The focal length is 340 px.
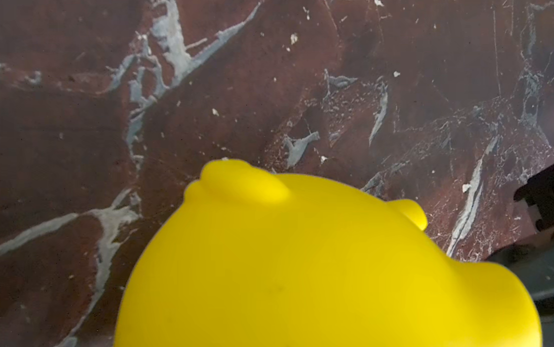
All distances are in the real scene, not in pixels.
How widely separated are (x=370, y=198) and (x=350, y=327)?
0.034 meters

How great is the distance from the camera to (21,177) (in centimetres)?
12.4

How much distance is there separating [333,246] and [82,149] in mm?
109

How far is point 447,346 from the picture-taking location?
67 millimetres

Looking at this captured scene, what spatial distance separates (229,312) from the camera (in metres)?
0.067

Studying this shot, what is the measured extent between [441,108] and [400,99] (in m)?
0.040

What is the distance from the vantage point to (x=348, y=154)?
0.643 feet

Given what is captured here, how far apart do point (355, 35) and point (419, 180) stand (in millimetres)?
97

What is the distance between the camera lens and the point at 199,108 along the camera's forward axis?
156 mm

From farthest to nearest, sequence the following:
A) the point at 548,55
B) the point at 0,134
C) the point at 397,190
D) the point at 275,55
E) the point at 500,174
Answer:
the point at 548,55, the point at 500,174, the point at 397,190, the point at 275,55, the point at 0,134

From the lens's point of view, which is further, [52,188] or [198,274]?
[52,188]

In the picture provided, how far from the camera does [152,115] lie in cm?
14.6

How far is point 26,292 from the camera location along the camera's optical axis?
0.404 ft

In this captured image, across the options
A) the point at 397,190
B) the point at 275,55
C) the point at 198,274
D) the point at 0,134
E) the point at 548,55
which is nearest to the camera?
the point at 198,274

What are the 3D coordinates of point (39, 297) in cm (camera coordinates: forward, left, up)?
(12.5, 8.9, -4.4)

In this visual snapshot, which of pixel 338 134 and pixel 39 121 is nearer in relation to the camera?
pixel 39 121

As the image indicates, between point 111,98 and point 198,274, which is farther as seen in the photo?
point 111,98

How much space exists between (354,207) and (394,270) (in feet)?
0.057

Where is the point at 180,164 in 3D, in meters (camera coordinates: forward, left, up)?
(0.151, 0.042, 0.003)

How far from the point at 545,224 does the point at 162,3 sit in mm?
192

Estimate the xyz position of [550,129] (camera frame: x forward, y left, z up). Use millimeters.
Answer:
(311, -256, 37)

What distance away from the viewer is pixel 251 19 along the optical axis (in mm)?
169

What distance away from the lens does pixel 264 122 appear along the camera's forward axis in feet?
0.560
